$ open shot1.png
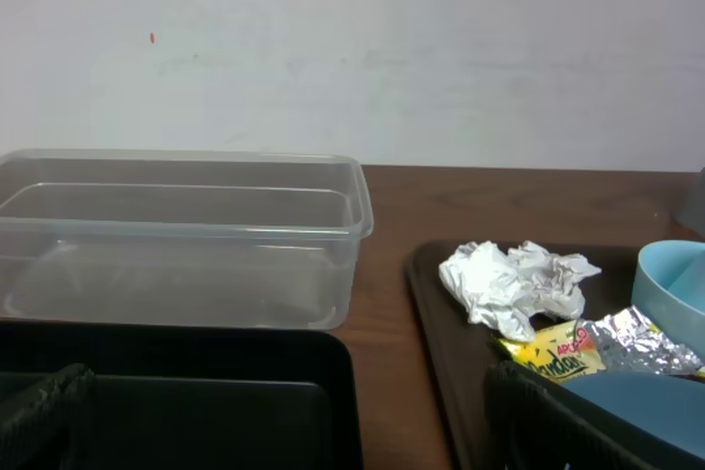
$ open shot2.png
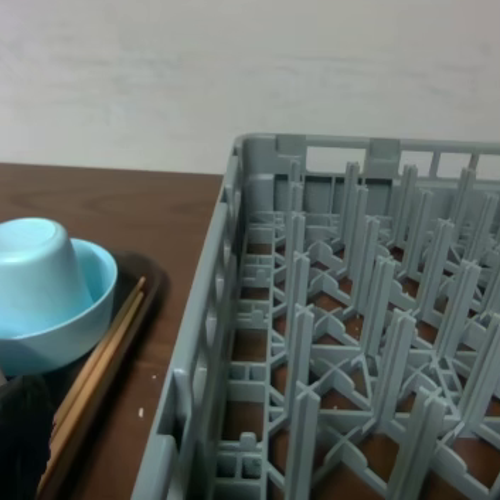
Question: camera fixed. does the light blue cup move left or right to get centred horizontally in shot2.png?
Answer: Right

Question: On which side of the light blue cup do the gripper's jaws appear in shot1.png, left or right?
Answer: Left

